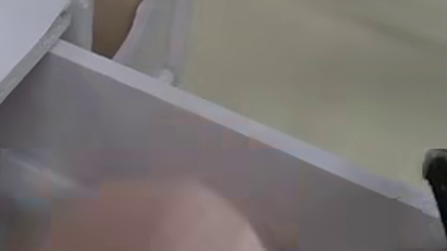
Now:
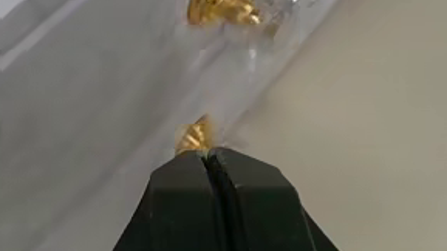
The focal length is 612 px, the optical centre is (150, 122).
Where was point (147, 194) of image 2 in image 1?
on the gripper
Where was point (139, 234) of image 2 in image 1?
on the gripper
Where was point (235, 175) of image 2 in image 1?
on the gripper
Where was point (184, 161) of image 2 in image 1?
on the gripper
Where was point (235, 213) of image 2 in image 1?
on the gripper
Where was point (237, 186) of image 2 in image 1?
on the gripper
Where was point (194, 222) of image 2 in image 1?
on the gripper
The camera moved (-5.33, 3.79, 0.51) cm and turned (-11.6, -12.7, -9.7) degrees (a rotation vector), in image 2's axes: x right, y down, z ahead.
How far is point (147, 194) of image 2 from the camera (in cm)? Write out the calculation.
Same point in image 1: it moves with the camera, so can't triangulate
Depth ≈ 7.7 cm
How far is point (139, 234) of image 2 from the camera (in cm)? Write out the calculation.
Same point in image 1: it moves with the camera, so can't triangulate
Depth ≈ 7.1 cm
